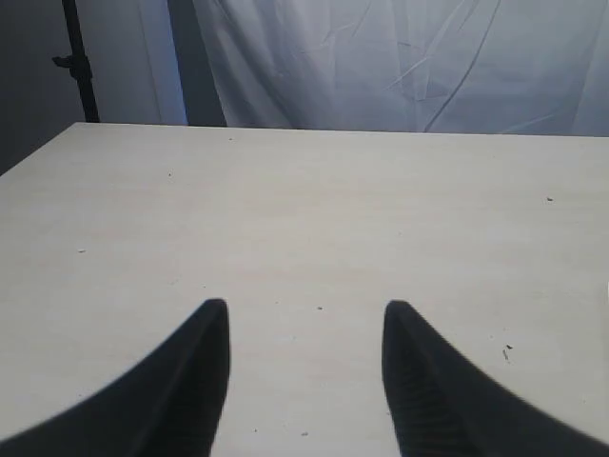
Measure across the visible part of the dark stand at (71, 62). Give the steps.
True size ≈ 4.6 cm
Opposite edges: (58, 66), (87, 59)
Size in pixels = √((87 − 58)² + (66 − 59)²) = 30 px
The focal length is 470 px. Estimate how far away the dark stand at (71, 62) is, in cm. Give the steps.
Depth = focal length × true size / size in pixels = 470 × 4.6 / 30 = 72.1 cm
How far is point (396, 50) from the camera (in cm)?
77.0
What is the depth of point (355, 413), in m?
0.299
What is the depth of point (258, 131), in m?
0.690
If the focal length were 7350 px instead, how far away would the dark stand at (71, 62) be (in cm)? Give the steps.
Depth = focal length × true size / size in pixels = 7350 × 4.6 / 30 = 1127.0 cm
